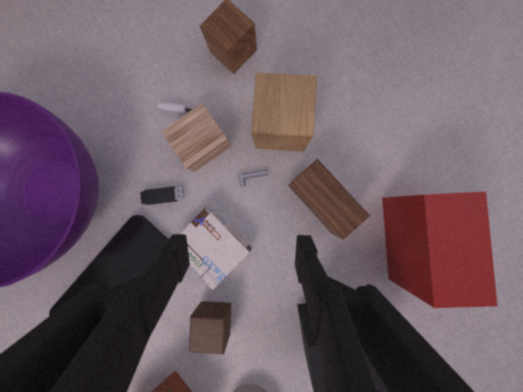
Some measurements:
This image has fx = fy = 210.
**What distance is there between pixel (266,391) and the box at (213,246)? A rough figure will do.**
17 centimetres.

**which is nearer, the block at (328,200) or the hex key at (251,176)**
The block.

**What distance is the plug at (162,195) from the camera at? A rough figure will do.**
24 centimetres.

